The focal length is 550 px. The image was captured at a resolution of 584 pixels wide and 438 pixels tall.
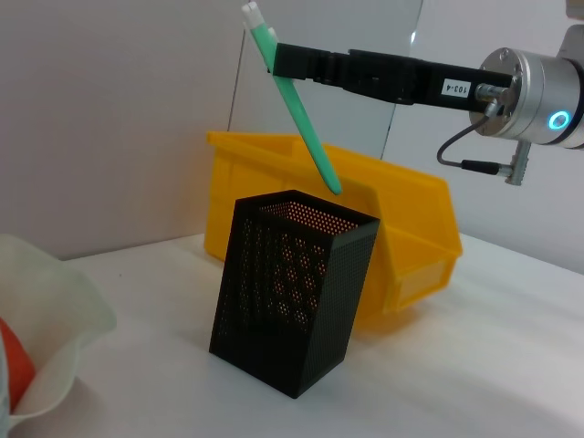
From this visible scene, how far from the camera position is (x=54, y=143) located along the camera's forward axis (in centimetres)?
43.1

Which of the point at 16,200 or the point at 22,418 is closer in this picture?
the point at 22,418

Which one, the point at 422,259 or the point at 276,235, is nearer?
the point at 276,235

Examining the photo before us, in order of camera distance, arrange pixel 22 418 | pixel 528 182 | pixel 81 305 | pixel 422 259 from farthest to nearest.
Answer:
pixel 528 182
pixel 422 259
pixel 81 305
pixel 22 418

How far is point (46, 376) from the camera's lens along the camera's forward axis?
25.9 cm

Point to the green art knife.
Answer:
(301, 109)

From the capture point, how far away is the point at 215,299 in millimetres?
455

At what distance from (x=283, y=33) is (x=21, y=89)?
0.983ft

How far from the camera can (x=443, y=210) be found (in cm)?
51.5

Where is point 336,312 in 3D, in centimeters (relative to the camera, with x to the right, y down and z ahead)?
(3.2, 5.8, 35.4)

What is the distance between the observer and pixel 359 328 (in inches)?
18.08

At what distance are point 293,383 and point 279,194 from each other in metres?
0.125

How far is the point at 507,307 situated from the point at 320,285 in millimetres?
335

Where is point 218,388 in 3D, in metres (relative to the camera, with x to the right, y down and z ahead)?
(-0.041, 0.101, 0.340)

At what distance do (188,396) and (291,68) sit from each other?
20.3cm

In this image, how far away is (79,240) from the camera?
1.572 ft

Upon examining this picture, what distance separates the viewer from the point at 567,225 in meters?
0.796

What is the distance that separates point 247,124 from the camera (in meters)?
0.607
